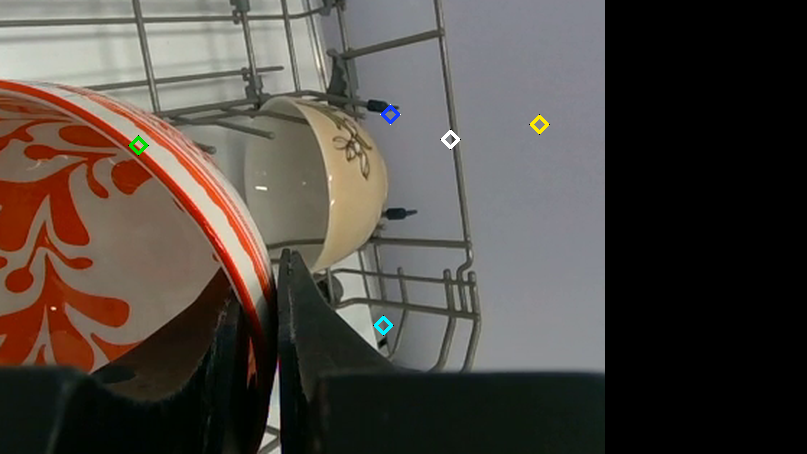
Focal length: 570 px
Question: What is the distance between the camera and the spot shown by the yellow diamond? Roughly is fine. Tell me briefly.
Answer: About 463 millimeters from the camera.

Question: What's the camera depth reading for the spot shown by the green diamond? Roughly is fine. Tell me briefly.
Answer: 110 millimeters, roughly.

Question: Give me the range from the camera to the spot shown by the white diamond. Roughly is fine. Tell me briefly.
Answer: It's about 520 millimeters away.

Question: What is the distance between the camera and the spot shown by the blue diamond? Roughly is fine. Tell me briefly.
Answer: It's about 553 millimeters away.

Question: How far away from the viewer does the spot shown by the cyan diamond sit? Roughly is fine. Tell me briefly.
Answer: I'd estimate 588 millimeters.

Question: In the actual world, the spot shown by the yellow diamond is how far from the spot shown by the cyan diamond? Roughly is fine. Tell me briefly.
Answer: I get 248 millimeters.

